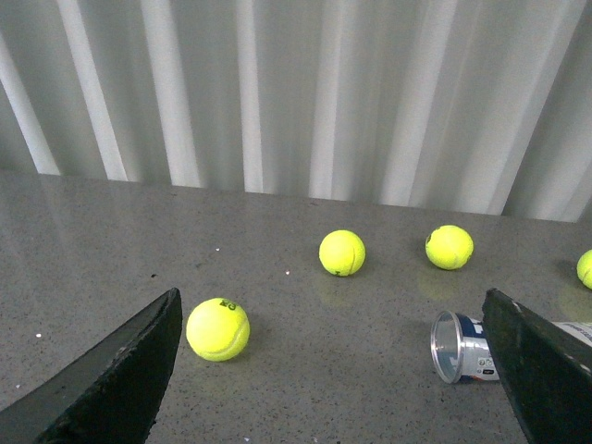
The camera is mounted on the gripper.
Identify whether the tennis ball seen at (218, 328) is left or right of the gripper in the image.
Left.

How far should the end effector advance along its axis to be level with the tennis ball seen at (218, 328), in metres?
About 0.202 m.

